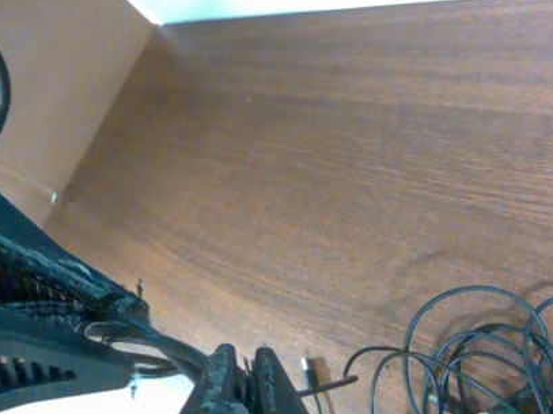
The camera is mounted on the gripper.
<question>Which one is closer to the lens, the spot at (233, 60) or the spot at (432, 341), in this image?</question>
<answer>The spot at (432, 341).</answer>
<question>Give an estimate of the distance between the spot at (511, 101) and the spot at (432, 341). (Unit: inches) A rough figure will do.</question>
<answer>Roughly 10 inches.</answer>
<question>Which is closer to where the photo was taken from, the spot at (82, 288) or the spot at (330, 254)?</question>
<answer>The spot at (82, 288).</answer>
<question>When you look at this photo, can you tell me which of the two, the spot at (269, 289) or the spot at (230, 132), is positioned farther away from the camera that took it?</question>
<answer>The spot at (230, 132).</answer>
<question>In this picture, how far from the camera is the spot at (511, 101) (inches)? A rough figure will do.</question>
<answer>Roughly 18 inches.</answer>
